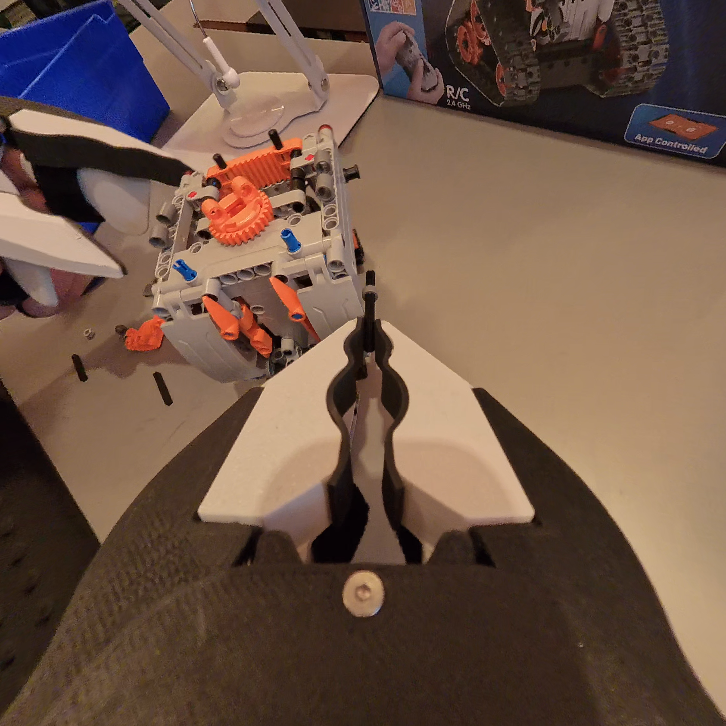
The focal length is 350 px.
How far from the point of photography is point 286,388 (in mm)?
95

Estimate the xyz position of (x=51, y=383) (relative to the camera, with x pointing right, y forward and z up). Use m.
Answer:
(-0.256, 0.290, -0.016)

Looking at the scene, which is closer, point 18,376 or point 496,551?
point 496,551

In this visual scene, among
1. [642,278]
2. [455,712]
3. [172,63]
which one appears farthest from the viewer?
[172,63]

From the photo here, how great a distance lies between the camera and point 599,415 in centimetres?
17.3

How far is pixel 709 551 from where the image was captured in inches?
5.60

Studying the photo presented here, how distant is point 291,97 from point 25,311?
1.044 feet

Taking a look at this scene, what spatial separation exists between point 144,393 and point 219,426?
0.218 meters

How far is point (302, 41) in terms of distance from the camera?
11.41 inches

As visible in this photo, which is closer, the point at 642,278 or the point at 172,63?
the point at 642,278

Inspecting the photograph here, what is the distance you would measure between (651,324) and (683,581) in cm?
12.0

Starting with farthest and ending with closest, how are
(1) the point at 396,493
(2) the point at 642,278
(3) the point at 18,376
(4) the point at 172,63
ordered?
1. (4) the point at 172,63
2. (3) the point at 18,376
3. (2) the point at 642,278
4. (1) the point at 396,493

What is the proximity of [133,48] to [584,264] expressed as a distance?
1.694ft

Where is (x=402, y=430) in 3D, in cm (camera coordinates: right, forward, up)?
(0.9, 8.2, -1.6)

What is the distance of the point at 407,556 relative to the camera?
0.563 ft

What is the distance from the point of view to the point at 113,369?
0.279 m

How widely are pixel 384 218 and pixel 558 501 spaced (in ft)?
0.807

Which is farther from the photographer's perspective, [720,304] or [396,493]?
[720,304]

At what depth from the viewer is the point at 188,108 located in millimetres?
431

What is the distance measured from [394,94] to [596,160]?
19.7 cm

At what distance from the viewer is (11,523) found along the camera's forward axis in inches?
8.67

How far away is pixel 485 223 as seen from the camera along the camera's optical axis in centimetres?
24.0

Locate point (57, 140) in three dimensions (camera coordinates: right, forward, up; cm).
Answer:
(-15.6, 17.7, 11.4)
